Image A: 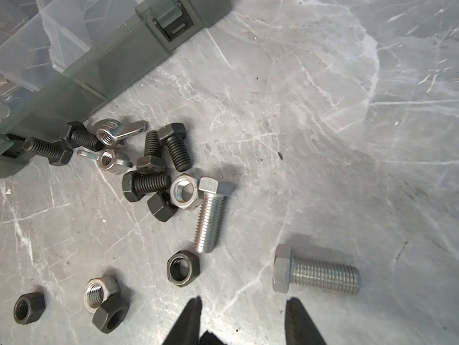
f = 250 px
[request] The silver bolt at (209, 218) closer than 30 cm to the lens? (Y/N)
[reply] Y
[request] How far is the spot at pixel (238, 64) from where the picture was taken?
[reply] 21.1 cm
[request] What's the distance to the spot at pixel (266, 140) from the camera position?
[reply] 18.9 cm
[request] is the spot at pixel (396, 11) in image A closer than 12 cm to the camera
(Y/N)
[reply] N
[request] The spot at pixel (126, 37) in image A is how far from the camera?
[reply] 20.0 cm
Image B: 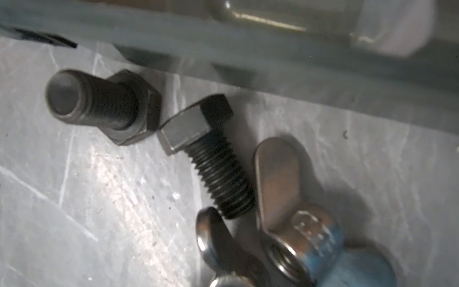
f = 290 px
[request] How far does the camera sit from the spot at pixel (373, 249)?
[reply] 8.8 cm
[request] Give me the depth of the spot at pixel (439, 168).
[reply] 8.5 cm
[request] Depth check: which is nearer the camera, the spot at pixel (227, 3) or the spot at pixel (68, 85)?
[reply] The spot at pixel (68, 85)
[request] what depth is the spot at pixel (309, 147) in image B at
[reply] 9.3 cm
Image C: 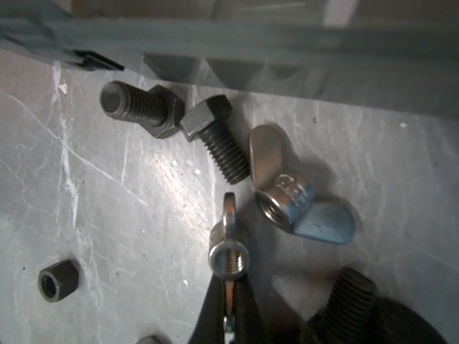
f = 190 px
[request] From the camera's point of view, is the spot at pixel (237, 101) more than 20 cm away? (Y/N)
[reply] N
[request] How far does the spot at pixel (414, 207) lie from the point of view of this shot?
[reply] 7.5 cm
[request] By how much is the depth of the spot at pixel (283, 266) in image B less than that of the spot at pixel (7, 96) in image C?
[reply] 6.0 cm
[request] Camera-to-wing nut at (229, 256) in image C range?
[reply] 8.3 cm
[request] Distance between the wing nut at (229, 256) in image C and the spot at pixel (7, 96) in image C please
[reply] 19.3 cm
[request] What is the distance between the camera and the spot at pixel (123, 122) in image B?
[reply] 9.1 cm
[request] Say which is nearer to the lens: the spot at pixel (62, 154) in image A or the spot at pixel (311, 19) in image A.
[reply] The spot at pixel (311, 19) in image A
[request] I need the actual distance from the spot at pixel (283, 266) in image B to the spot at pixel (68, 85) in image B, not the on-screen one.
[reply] 7.4 cm
